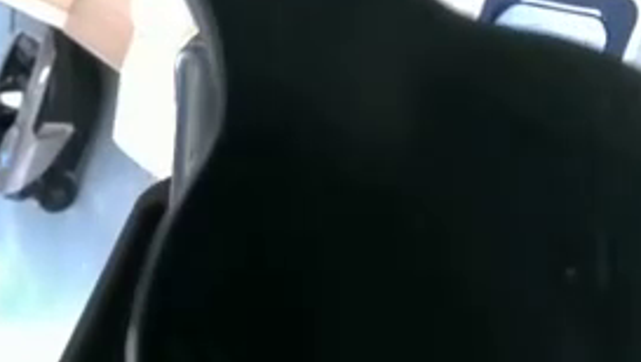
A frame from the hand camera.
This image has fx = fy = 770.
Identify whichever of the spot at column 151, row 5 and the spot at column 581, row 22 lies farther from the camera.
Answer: It's the spot at column 151, row 5.
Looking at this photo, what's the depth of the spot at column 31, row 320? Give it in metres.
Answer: Looks like 2.38 m.
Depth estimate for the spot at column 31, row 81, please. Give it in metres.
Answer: Roughly 2.28 m.
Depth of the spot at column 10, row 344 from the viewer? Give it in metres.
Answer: The depth is 2.44 m.
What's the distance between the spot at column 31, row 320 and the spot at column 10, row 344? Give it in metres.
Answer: Straight line: 0.14 m.
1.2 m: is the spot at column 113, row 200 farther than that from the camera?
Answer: yes
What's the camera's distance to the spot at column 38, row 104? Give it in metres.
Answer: The spot at column 38, row 104 sits about 2.23 m away.
